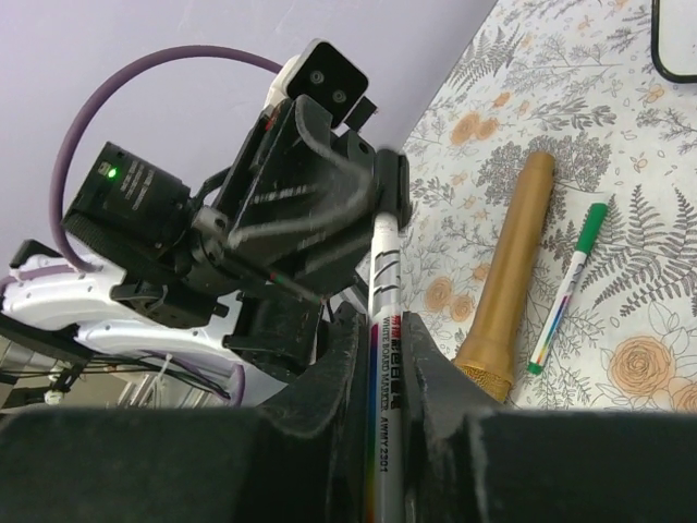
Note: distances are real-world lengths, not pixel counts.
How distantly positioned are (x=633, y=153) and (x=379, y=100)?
17.84 inches

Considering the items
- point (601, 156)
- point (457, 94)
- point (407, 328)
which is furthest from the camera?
point (457, 94)

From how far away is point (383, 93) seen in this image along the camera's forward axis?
2.411 feet

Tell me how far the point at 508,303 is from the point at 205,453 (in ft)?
1.163

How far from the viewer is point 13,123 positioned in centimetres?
61.1

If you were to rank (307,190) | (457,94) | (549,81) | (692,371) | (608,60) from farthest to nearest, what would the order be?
(457,94) > (549,81) > (608,60) > (692,371) > (307,190)

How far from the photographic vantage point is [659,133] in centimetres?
34.4

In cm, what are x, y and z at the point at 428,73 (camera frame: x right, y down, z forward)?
(12.9, -30.0, 74.4)

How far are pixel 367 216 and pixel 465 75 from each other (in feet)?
1.707

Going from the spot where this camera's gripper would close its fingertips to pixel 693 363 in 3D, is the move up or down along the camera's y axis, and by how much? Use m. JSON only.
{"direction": "down", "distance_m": 0.041}

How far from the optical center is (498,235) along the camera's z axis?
1.447ft

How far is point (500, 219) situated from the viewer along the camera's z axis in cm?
44.9

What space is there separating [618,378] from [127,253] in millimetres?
323

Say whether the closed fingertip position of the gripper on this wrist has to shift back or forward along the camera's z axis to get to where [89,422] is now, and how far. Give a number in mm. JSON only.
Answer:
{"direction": "back", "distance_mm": 114}

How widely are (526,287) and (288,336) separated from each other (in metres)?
0.213

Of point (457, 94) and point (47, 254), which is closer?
point (47, 254)

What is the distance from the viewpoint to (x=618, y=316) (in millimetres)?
311

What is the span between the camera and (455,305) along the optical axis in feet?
1.466

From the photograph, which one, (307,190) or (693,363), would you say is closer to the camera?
(307,190)

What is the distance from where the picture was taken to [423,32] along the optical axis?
716 millimetres

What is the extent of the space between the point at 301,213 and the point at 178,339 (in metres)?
0.321

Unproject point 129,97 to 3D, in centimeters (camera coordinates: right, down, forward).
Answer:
(-28.3, -21.3, 63.6)

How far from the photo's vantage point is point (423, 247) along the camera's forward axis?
0.533m

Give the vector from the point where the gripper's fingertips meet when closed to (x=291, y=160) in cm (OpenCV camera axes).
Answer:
(-4.1, -7.2, 9.8)

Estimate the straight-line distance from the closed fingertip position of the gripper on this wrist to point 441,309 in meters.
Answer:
0.325

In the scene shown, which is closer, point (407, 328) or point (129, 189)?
point (407, 328)

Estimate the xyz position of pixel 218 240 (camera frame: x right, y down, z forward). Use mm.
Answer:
(-62, -10, 232)
